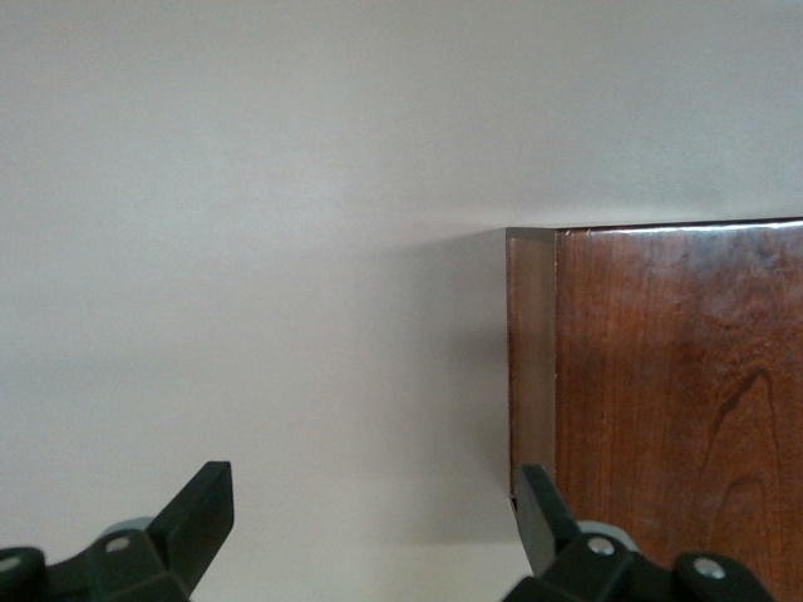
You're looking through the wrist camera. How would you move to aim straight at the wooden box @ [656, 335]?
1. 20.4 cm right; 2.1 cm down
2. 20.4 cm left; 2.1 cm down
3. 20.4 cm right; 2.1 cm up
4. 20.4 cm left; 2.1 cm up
3
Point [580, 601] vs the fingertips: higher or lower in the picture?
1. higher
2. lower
2
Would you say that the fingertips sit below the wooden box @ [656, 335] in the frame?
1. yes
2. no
1
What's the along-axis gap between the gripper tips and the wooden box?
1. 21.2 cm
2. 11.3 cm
1
